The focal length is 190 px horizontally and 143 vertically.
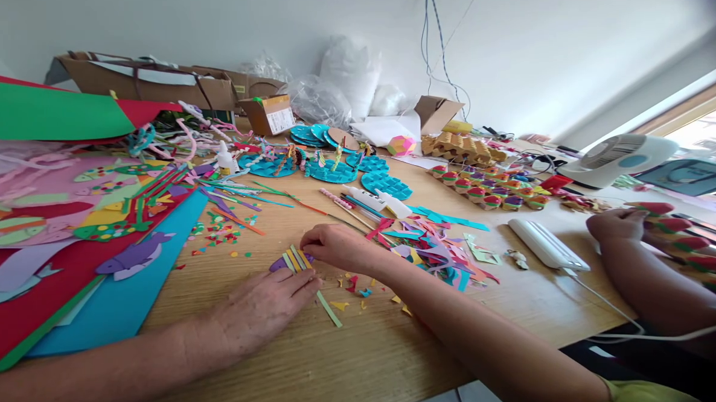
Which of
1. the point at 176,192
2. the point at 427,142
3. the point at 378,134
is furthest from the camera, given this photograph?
the point at 427,142

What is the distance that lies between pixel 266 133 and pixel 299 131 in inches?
4.48

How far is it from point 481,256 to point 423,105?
0.951 meters

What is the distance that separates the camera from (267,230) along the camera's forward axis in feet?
0.978

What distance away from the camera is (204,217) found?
27.2 centimetres

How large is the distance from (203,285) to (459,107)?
1.413m

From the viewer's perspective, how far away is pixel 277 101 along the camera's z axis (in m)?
0.533

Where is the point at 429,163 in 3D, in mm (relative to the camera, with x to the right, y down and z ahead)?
(257, -184, 765)

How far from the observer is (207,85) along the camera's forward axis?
401 mm

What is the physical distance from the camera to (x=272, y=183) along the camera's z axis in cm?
39.9

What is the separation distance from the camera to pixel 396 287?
204mm

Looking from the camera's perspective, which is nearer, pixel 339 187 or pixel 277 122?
pixel 339 187

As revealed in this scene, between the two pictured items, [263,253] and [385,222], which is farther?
[385,222]

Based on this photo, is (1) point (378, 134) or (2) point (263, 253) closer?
(2) point (263, 253)

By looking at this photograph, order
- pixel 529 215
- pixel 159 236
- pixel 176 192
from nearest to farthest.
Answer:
1. pixel 159 236
2. pixel 176 192
3. pixel 529 215

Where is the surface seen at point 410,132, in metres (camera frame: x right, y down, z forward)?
(0.219, -0.394, 0.863)

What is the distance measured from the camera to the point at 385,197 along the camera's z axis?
444mm

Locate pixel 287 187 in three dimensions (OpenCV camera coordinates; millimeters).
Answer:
(-158, -42, 404)

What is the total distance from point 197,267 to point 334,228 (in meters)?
0.194

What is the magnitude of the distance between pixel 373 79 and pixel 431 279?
985mm

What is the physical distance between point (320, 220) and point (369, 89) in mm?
859

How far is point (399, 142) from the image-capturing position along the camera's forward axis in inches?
27.21

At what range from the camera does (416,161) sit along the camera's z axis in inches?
29.85
